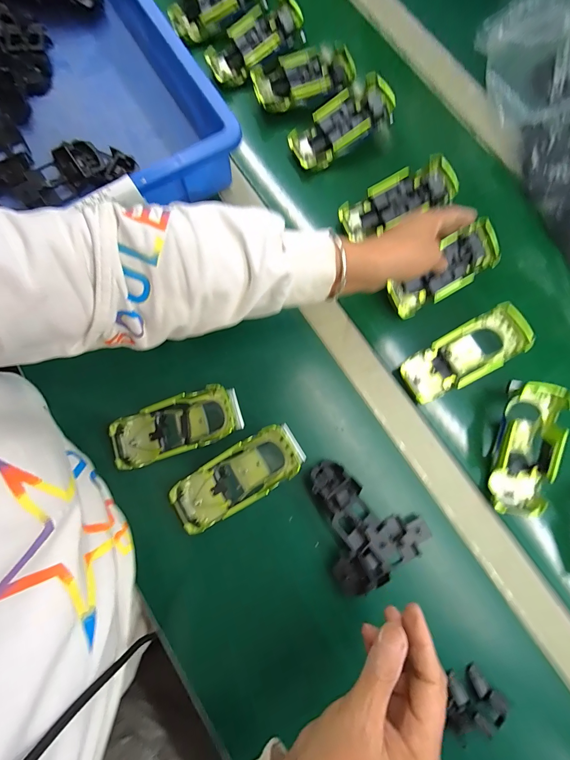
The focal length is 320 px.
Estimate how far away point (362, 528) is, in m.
0.302
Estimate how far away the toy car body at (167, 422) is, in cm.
32.9
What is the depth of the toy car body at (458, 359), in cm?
36.1
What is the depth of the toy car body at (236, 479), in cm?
31.7
